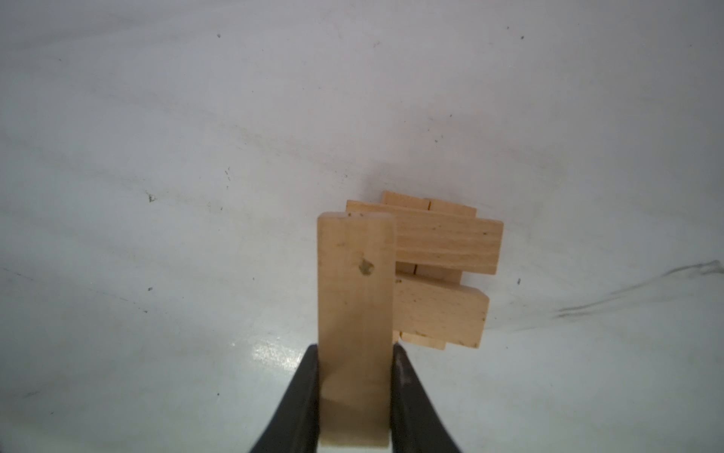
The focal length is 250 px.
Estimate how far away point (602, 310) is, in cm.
14.9
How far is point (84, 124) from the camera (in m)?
0.151
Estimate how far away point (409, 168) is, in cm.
14.7
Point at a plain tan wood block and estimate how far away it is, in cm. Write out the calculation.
Position in the image: (441, 310)
Edge pixels: (432, 337), (444, 282)
Size in pixels = sqrt((444 - 432)^2 + (337 - 282)^2) = 56 px
Actual size ≈ 2.6 cm
Depth = focal length * actual size / size in pixels = 250 * 2.6 / 56 = 11.6 cm
